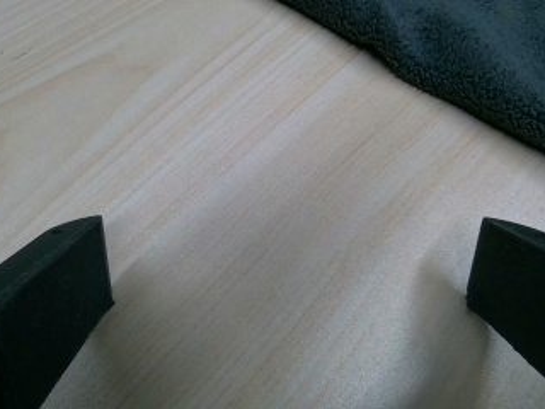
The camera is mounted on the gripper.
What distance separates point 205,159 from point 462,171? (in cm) About 8.1 cm
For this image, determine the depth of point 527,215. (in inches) About 4.4 in
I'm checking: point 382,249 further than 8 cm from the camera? Yep
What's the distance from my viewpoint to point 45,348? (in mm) About 62 mm
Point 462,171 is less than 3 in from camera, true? Nope
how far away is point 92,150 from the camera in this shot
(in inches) About 4.5 in
